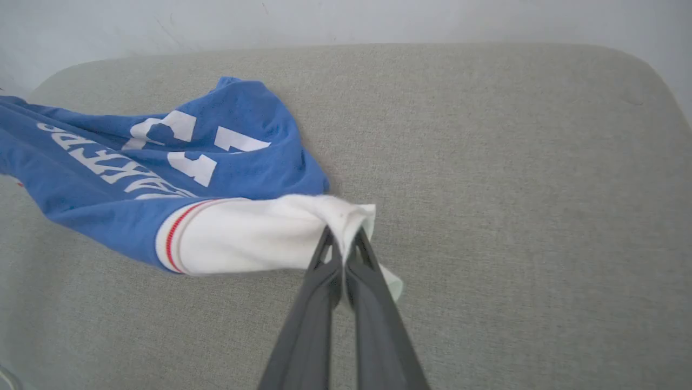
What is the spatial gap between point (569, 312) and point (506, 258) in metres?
0.052

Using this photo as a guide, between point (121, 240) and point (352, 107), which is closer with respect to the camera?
point (121, 240)

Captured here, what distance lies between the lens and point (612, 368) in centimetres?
16.2

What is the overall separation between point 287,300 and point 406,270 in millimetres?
97

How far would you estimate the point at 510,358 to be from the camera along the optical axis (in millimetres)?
173

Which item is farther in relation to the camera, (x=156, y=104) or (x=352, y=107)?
(x=156, y=104)

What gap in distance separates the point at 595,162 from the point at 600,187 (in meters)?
0.025

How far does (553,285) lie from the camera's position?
188 millimetres

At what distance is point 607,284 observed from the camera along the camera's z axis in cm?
18.2

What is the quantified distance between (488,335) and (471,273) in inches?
1.66

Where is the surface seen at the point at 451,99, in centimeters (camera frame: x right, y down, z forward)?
(11.4, -10.1, 28.4)

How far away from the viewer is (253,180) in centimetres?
24.1

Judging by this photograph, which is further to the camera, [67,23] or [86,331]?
[67,23]

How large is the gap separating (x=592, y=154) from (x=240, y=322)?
13.29 inches

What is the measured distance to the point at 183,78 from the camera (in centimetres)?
38.8

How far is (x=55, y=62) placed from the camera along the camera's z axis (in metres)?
0.733

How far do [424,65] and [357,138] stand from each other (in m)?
0.140

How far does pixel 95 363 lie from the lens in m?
0.221

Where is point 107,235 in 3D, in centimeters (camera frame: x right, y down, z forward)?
(-14.4, 2.5, 15.8)

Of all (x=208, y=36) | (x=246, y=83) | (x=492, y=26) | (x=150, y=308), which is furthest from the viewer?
(x=208, y=36)

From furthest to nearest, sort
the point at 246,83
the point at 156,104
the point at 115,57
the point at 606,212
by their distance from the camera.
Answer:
the point at 115,57 → the point at 156,104 → the point at 246,83 → the point at 606,212

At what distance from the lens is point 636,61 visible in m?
0.298

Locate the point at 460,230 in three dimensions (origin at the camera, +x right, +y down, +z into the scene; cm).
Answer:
(9.4, 2.9, 21.5)
